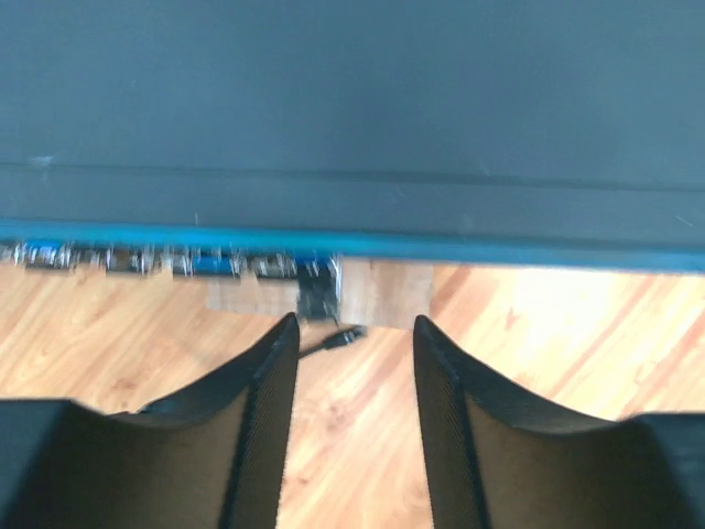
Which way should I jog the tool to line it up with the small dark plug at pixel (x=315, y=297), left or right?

left

